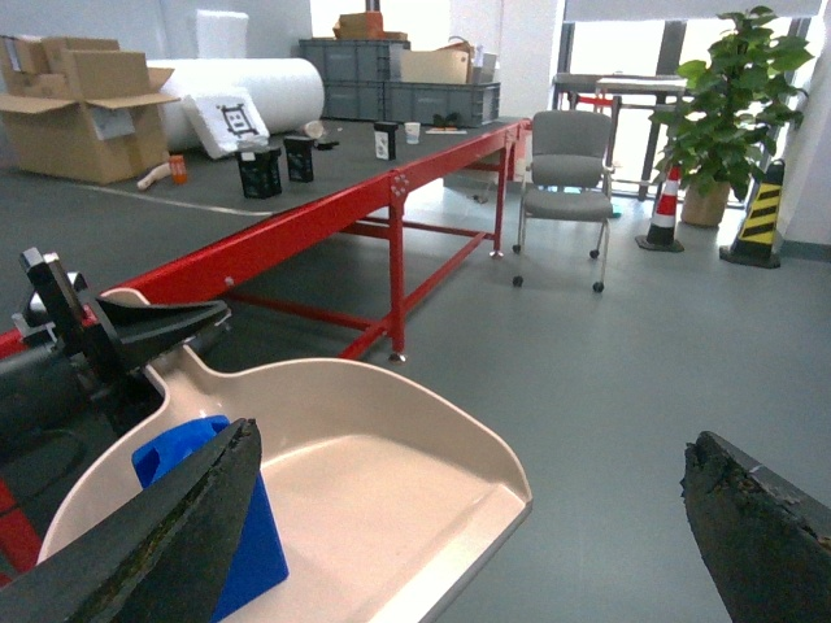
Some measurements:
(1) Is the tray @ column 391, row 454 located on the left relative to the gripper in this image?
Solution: yes
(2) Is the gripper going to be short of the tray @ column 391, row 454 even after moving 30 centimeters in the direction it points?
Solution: no
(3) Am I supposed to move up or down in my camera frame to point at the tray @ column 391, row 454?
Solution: down
